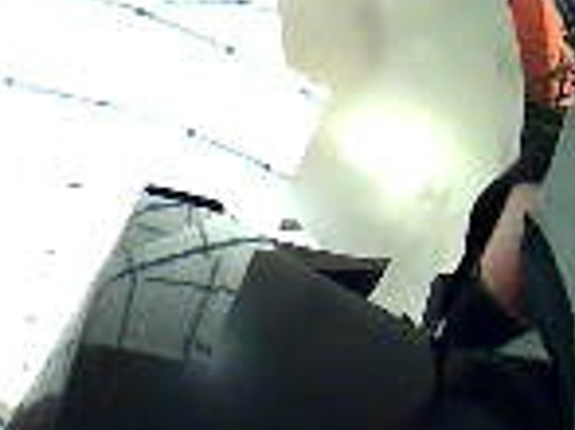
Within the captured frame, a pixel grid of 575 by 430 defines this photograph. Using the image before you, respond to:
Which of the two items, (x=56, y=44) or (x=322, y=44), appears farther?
(x=322, y=44)

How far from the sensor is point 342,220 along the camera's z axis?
0.876ft

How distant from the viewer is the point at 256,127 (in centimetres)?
20.2

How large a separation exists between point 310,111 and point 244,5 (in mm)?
80

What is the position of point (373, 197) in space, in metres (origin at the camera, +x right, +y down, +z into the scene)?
(0.073, -0.014, 0.274)

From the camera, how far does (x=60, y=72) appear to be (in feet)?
0.429

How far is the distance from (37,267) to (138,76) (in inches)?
6.15

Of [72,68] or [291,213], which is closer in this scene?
[72,68]

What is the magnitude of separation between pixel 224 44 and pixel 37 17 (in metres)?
0.114

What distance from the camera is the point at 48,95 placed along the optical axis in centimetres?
13.1

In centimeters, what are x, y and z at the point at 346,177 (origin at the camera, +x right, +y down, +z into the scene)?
(4.6, -2.8, 25.3)

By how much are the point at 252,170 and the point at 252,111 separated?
3.9 centimetres

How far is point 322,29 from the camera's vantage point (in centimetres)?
20.4

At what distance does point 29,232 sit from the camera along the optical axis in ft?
0.498

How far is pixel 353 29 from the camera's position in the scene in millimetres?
214

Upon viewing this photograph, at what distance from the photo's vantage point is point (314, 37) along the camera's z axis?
203 millimetres

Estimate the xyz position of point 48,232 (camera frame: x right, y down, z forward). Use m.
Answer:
(-0.154, 0.011, 0.159)

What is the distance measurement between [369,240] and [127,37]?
0.807 ft

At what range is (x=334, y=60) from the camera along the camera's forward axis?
0.215 m
